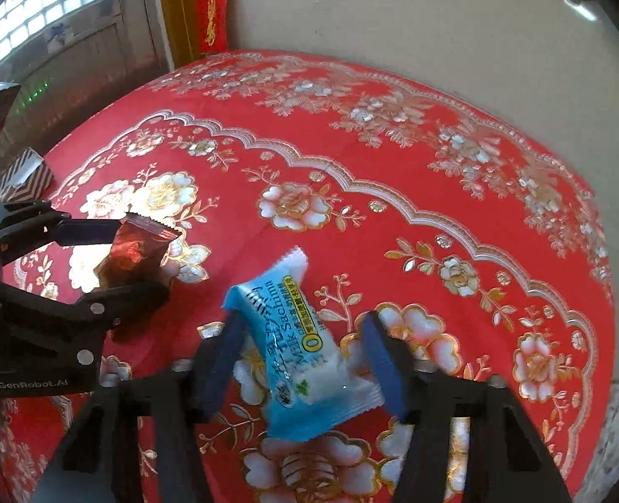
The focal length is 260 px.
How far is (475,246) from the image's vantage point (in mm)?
153

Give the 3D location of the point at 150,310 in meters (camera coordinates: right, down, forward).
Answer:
(-0.092, 0.034, 0.127)

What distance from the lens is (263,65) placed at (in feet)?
1.208

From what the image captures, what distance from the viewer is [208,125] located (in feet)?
0.786

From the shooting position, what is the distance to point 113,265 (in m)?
0.107

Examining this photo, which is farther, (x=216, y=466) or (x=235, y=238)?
(x=235, y=238)

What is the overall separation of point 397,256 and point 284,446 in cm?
12.1

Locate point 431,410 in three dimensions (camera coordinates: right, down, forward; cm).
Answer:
(3.5, 4.5, 5.7)

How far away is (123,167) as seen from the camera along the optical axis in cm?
20.6

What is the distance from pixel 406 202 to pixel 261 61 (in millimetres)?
417

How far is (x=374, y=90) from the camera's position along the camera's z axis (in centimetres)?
29.7

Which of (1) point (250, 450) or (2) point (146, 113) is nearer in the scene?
(1) point (250, 450)

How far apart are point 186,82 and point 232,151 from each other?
0.938 ft

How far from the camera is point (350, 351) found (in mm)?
119

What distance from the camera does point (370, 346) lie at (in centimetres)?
10.2

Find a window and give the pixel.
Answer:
(40,13)

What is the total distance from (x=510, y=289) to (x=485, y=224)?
0.056 meters

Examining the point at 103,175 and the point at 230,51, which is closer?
the point at 103,175
